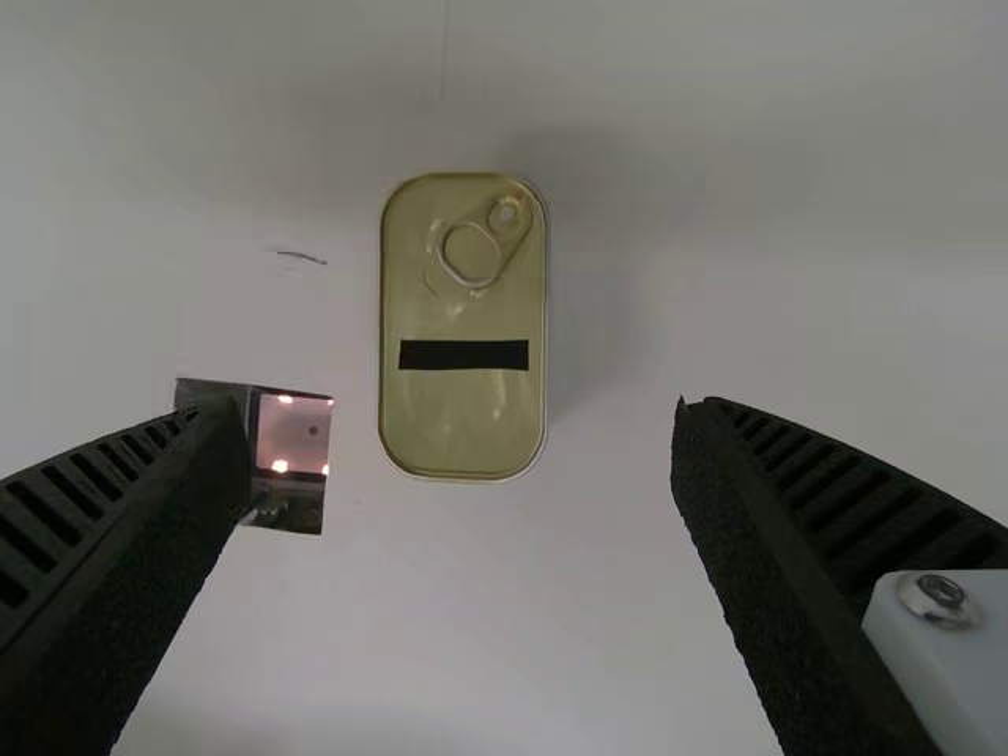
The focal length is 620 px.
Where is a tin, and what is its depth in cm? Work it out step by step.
Position in the image: (465, 323)
Edge pixels: (462, 174), (462, 479)
Size in pixels = 479 − 174 = 305 px
Physical size ≈ 10.0 cm
Depth = focal length × physical size / size in pixels = 620 × 10.0 / 305 = 20.3 cm
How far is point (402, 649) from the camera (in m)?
0.258
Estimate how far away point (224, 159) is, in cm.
26.1
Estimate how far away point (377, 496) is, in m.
0.258
